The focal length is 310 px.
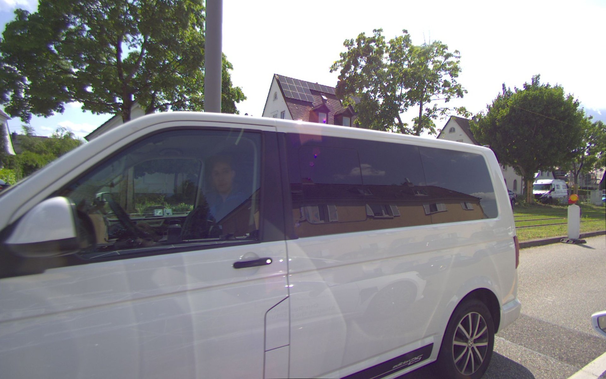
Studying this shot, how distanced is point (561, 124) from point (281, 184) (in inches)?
1366

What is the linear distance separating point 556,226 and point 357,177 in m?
14.1

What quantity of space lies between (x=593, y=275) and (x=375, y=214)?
21.1 ft

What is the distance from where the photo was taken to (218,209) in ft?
4.91

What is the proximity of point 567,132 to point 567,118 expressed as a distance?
123cm

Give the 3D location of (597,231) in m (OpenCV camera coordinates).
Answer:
(11.44, 1.50, 12.17)

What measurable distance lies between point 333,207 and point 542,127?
108 feet

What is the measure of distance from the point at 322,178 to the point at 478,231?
1337 mm

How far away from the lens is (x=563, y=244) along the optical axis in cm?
916

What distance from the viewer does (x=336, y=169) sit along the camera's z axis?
235 centimetres

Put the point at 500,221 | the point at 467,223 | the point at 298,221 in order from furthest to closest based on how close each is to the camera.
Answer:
the point at 500,221, the point at 467,223, the point at 298,221

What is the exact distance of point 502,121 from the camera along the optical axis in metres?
27.7

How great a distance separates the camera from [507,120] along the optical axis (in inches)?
1095

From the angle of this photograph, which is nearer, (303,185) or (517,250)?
(303,185)

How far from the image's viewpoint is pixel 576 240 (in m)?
10.00

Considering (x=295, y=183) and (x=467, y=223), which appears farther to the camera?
(x=467, y=223)

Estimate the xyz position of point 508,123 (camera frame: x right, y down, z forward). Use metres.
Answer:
(18.14, -5.89, 27.77)

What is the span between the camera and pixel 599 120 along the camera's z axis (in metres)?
33.9

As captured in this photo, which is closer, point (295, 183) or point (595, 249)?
point (295, 183)

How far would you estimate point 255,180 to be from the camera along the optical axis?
165 cm

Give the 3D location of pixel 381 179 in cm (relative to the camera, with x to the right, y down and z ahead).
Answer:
(51, -8, 208)

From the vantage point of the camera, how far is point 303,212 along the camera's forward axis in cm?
236

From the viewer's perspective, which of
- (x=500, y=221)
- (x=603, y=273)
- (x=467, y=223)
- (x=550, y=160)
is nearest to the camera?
(x=467, y=223)
